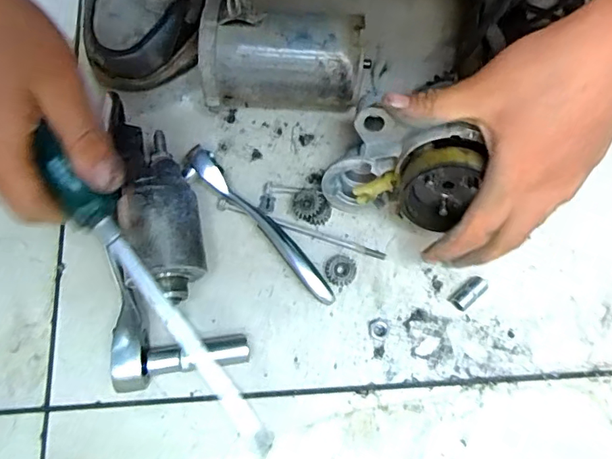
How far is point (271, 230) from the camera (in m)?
0.344
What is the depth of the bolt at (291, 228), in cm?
36.3
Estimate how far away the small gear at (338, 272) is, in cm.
35.4
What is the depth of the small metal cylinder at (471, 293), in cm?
34.9
